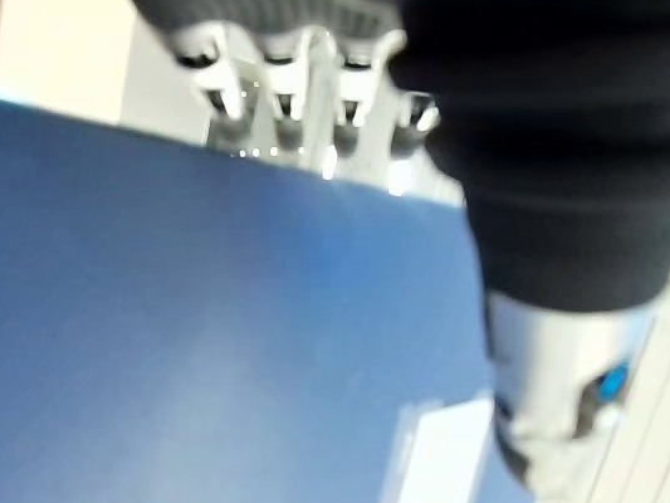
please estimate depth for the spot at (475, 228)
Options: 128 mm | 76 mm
76 mm

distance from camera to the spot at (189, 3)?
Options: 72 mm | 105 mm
72 mm

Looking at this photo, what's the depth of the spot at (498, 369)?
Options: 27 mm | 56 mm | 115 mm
115 mm

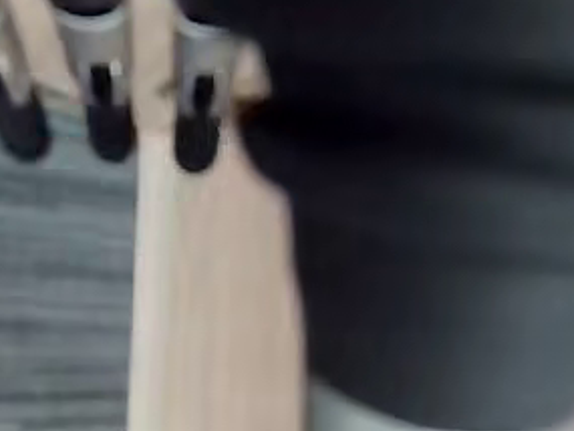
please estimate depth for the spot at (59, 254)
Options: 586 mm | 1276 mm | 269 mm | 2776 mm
586 mm

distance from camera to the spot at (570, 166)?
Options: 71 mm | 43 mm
71 mm

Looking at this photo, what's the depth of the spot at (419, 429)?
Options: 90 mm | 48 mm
90 mm

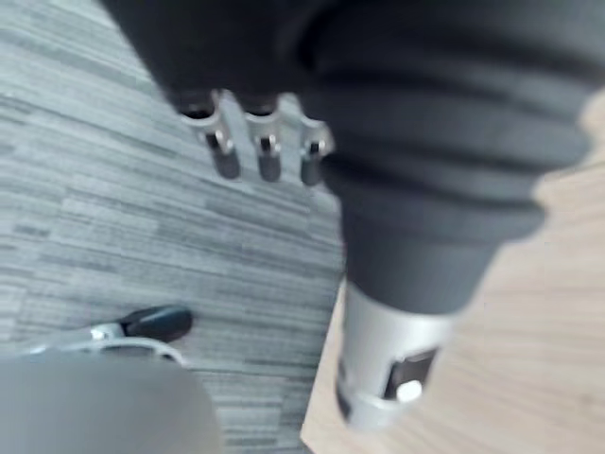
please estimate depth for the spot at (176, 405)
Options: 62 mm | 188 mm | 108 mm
108 mm

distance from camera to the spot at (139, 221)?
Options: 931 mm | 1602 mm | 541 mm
541 mm

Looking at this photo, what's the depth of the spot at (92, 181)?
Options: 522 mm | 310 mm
522 mm

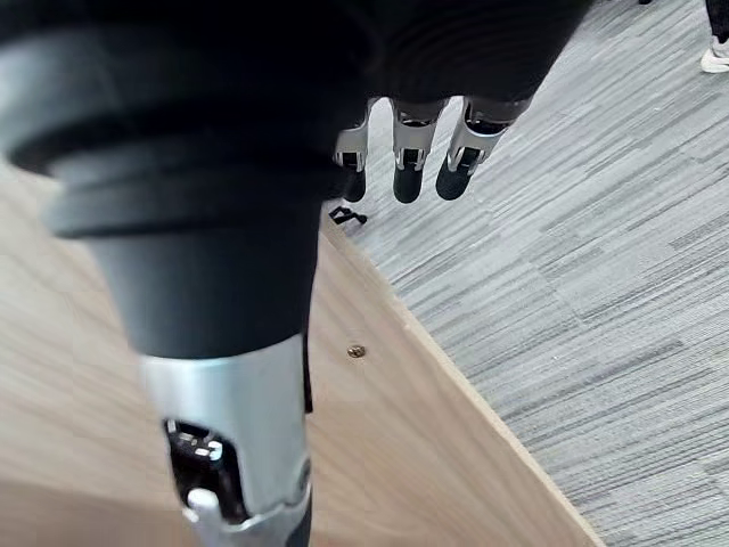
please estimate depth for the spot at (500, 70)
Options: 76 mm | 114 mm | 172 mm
76 mm

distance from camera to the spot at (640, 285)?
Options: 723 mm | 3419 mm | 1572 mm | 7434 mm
723 mm

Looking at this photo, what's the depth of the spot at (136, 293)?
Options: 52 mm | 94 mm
52 mm

